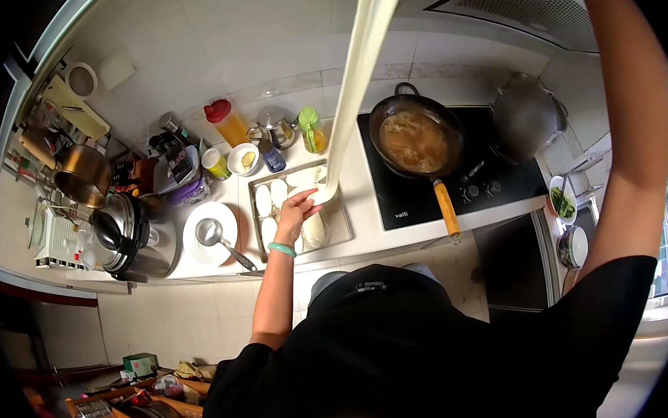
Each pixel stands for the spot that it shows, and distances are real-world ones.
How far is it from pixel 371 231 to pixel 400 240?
0.095 m

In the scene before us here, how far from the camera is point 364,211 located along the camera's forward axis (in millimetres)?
749

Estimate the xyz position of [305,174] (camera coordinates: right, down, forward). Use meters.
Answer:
(-0.095, -0.114, 0.784)

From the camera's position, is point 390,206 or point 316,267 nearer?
point 390,206

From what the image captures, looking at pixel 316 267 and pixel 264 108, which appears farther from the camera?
pixel 316 267

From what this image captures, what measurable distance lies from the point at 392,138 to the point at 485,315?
1.288 m

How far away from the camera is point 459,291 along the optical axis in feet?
4.473

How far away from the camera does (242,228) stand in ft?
2.456

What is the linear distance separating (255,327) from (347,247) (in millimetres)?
381

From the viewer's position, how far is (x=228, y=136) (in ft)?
2.438

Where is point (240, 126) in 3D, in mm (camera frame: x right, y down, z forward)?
(-333, -295, 766)

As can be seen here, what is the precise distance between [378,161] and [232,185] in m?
0.516

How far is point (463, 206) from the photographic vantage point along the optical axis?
1.027 meters

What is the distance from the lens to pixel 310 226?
732mm

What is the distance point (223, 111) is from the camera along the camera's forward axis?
64.0 centimetres

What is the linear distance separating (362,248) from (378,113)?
16.93 inches

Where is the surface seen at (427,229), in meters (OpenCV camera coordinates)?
(0.292, 0.066, 0.705)

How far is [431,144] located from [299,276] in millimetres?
1142

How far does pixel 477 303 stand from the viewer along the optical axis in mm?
1284

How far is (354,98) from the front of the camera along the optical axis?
0.245m
